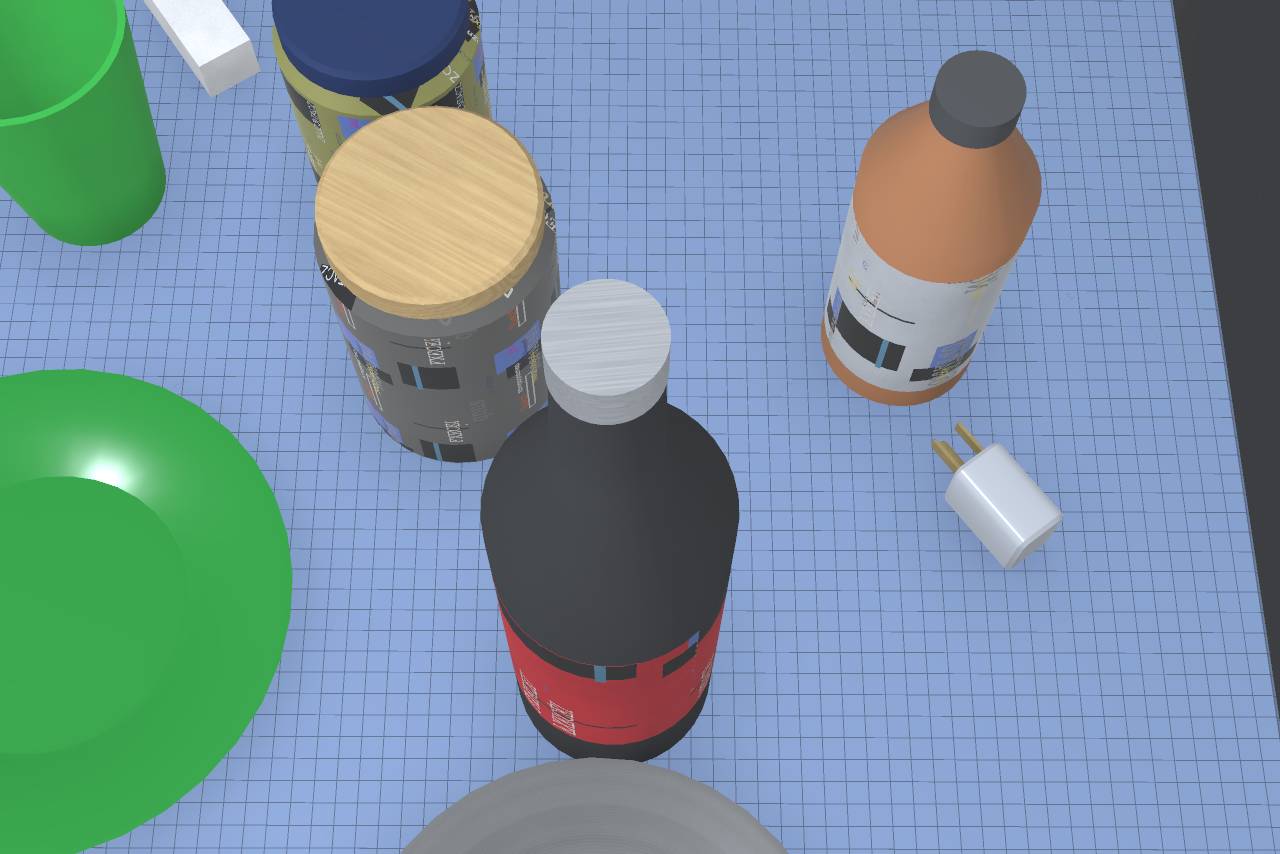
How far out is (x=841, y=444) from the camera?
0.70 m

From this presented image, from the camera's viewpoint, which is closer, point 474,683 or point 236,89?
point 474,683

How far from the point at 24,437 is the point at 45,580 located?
2.42 inches

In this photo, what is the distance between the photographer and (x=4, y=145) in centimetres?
64.2

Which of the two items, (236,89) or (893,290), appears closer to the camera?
(893,290)

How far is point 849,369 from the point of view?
70.0cm

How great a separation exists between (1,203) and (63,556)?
173mm

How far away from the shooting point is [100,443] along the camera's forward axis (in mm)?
691

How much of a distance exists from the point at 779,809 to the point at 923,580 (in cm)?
11.0

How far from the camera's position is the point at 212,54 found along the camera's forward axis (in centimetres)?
74.8

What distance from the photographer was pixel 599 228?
2.438 ft

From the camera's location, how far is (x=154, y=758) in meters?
0.64

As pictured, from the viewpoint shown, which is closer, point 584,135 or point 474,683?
point 474,683

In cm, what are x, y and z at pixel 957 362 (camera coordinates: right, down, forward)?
(12.9, -2.6, 68.4)

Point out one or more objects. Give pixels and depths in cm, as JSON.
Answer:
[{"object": "jar", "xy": [440, 276], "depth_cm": 57.1}]

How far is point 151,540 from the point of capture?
68.1 centimetres

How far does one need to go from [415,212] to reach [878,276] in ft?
0.56

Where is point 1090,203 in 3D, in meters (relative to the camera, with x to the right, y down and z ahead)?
(0.200, -0.099, 0.750)
